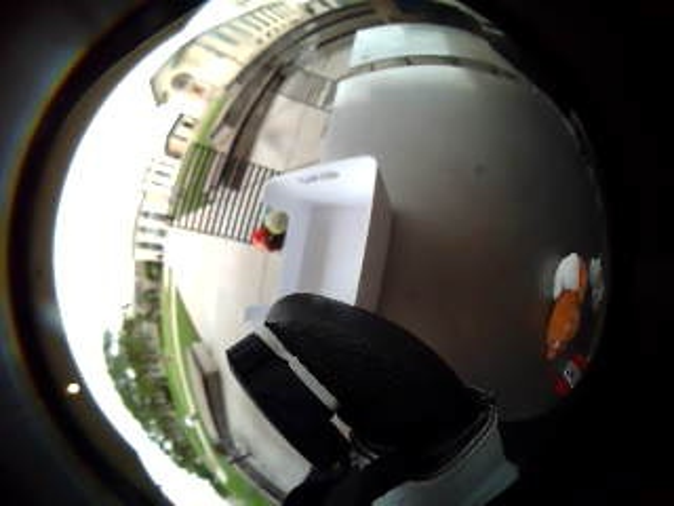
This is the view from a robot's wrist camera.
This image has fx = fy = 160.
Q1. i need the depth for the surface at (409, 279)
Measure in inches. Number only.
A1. 12.4

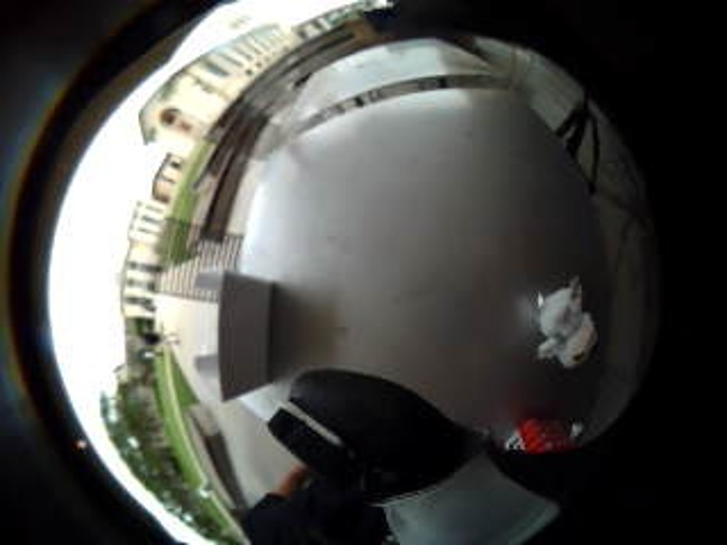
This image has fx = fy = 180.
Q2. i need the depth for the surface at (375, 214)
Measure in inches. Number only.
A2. 15.1

